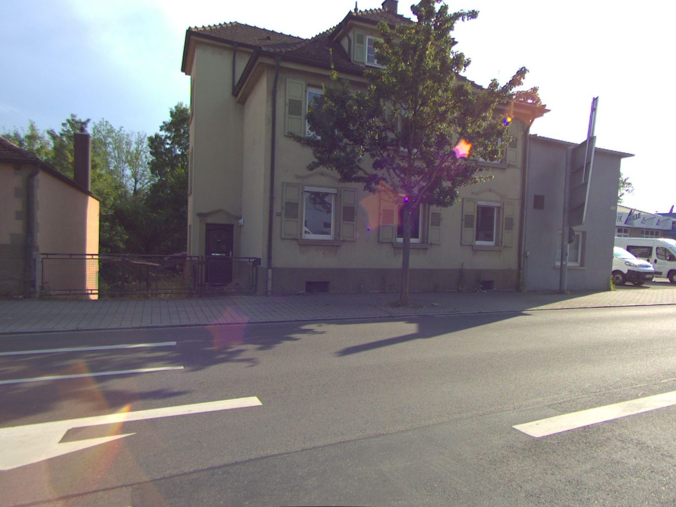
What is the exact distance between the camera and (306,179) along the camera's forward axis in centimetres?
1245

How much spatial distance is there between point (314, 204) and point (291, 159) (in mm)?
3842

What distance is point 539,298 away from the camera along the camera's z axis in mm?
13094

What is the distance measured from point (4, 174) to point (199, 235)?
5.92 m

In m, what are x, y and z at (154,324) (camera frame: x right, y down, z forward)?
(-3.42, 1.27, 7.64)

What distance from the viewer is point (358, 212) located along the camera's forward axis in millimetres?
13183

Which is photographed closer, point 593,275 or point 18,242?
point 18,242

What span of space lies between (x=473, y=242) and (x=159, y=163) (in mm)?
44447

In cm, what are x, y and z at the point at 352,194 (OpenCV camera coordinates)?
(46, -175, 1303)

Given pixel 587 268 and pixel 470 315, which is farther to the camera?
pixel 587 268

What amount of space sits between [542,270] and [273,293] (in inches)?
432

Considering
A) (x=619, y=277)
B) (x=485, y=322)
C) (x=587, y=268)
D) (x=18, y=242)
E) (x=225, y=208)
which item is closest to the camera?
(x=485, y=322)

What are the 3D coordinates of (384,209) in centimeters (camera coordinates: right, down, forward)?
(149, -136, 1348)

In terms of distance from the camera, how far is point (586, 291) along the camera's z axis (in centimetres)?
1567

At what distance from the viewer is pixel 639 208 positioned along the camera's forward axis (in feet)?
123

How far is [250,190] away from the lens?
13.2 m

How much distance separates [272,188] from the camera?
473 inches

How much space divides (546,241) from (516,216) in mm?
1854

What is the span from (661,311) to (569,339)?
6.10m

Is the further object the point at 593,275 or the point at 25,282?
the point at 593,275

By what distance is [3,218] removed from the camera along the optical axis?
31.3ft

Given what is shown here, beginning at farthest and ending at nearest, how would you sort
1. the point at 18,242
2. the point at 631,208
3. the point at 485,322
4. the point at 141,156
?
the point at 141,156
the point at 631,208
the point at 18,242
the point at 485,322

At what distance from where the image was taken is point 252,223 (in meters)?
12.8
